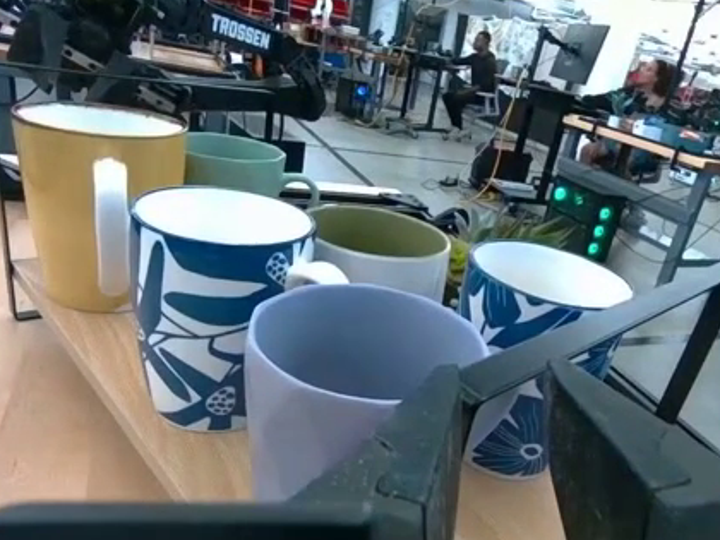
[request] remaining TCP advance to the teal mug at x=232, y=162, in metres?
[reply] 0.304 metres
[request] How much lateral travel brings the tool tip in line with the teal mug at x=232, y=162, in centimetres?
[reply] 16.1 centimetres left
